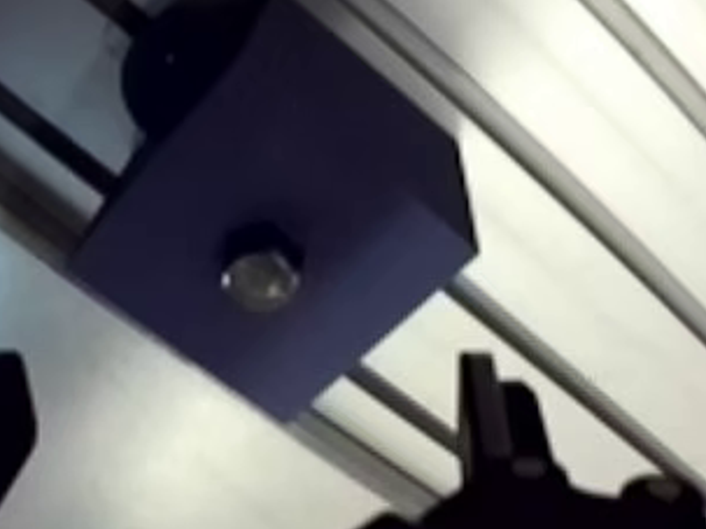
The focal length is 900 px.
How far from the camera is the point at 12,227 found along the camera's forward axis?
0.931 ft

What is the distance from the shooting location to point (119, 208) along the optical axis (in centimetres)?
21.1

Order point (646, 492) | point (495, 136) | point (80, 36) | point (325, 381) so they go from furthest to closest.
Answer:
1. point (495, 136)
2. point (80, 36)
3. point (325, 381)
4. point (646, 492)

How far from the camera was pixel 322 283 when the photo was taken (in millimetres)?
220

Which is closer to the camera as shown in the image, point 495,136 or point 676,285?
point 495,136

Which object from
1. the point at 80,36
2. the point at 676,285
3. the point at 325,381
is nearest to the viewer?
the point at 325,381

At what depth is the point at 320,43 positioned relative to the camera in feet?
0.785

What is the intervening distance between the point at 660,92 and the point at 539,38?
0.043m

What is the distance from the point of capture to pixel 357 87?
237 mm

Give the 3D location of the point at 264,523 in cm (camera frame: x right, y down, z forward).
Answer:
(-3.6, 10.4, 34.8)

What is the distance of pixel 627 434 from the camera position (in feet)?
1.121

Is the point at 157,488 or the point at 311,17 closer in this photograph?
the point at 311,17

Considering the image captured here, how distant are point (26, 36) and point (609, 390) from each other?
0.238 m

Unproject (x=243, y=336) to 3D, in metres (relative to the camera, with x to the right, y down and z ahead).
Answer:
(-0.028, 0.018, 0.228)

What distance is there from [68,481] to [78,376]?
0.056 metres

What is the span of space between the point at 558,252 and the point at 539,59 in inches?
2.68

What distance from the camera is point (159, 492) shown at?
340mm

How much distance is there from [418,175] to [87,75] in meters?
0.115

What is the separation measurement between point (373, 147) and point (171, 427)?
0.159 m

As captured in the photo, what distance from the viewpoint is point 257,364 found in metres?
0.232

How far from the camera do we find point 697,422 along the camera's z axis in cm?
32.8

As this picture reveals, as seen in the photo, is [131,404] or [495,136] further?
[131,404]

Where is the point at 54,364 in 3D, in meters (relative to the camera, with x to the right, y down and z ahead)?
(-0.108, 0.036, 0.310)
